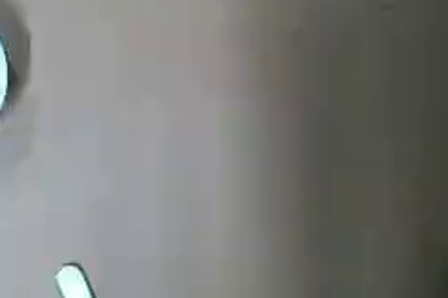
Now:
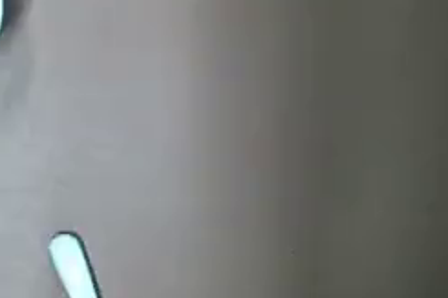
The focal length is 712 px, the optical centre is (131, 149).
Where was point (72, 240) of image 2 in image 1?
[75, 270]
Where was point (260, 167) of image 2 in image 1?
[230, 196]
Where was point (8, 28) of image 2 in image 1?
[12, 95]
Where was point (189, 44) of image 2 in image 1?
[162, 98]
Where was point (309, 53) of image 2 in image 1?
[262, 99]
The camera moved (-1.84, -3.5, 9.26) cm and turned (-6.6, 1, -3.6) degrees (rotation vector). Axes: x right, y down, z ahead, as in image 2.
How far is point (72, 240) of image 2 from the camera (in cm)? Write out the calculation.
In image 1: (75, 270)
Lens distortion: small
With the camera's turn undone = (75, 270) rotated by (6.6, -1, 3.6) degrees = (58, 183)
Disparity in y = 183 - 240 = -57 px
Pixels from centre = 183 - 149 = 34 px
Depth = (focal length * move down - pixels from centre * move ahead) / disparity = (712 * (-3.5) - 34 * 9.26) / (-57) = (-2492 - 314.84) / (-57) = -2806.84 / (-57) = 49.2 cm
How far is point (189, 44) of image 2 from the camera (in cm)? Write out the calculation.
In image 1: (162, 98)
Lens distortion: small
With the camera's turn undone = (162, 98) rotated by (6.6, -1, 3.6) degrees = (156, 16)
Disparity in x = 156 - 189 = -33 px
Pixels from centre = 156 - 131 = 25 px
Depth = (focal length * move right - pixels from centre * move ahead) / disparity = (712 * (-1.84) - 25 * 9.26) / (-33) = (-1310.08 - 231.5) / (-33) = -1541.58 / (-33) = 46.7 cm
